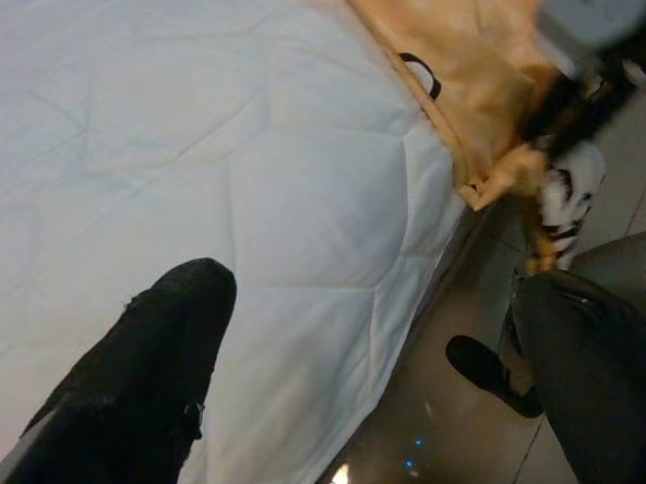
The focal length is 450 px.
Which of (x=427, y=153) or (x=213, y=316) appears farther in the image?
(x=427, y=153)

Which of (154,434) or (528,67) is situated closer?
(154,434)

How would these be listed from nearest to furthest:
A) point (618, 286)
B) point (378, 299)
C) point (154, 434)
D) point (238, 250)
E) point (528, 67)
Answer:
point (154, 434), point (238, 250), point (378, 299), point (528, 67), point (618, 286)

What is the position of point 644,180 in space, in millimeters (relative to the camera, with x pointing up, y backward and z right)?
(126, -893, 655)

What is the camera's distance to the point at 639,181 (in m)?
0.893

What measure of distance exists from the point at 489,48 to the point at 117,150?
0.832ft

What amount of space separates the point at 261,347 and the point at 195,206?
8.8 cm

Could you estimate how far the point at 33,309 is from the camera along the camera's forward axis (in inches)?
9.32

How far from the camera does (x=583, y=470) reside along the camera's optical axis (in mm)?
73

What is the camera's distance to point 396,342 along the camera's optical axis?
304 millimetres

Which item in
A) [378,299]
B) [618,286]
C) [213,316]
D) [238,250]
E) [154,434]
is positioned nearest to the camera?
[154,434]

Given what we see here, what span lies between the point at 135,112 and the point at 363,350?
0.210m

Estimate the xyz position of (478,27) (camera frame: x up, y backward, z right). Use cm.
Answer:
(14.5, -30.1, 10.5)

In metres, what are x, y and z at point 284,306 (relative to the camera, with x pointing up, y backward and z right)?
(-0.036, -0.245, -0.021)

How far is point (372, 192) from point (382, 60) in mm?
94

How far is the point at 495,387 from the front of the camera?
2.600 ft

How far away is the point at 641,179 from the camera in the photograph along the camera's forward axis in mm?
895

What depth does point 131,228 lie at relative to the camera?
0.253m

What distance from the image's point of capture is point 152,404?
0.065 metres

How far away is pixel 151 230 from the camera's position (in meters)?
0.251

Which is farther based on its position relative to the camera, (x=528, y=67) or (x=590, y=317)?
(x=528, y=67)

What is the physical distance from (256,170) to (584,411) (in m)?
0.221

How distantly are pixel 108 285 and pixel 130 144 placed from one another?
91 millimetres
